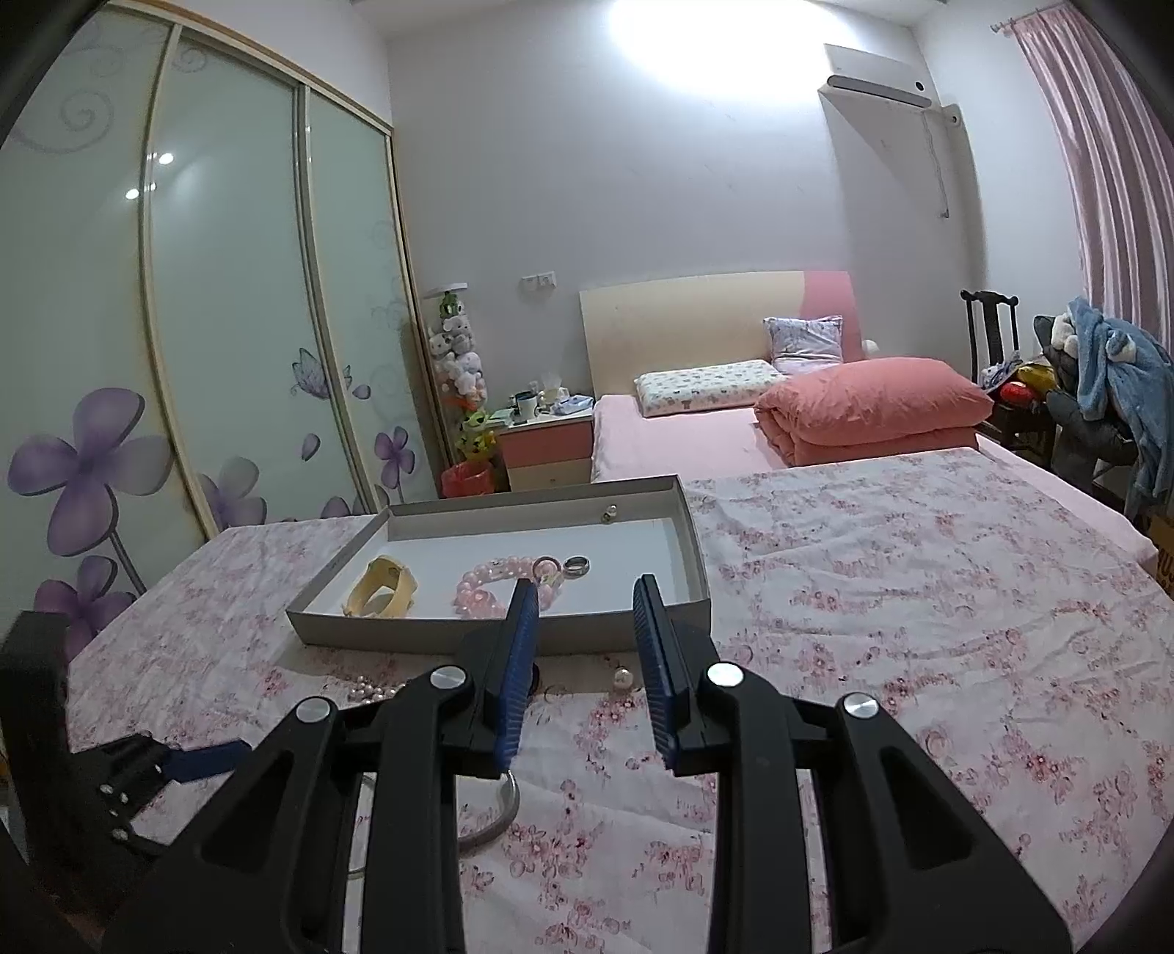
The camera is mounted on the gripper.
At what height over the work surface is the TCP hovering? The drop is 4.9 inches.
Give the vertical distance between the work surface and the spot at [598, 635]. Its height is 0.7 inches.
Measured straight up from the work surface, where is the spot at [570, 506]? Its height is 0.7 inches.
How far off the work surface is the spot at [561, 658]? Its height is 0.0 inches.
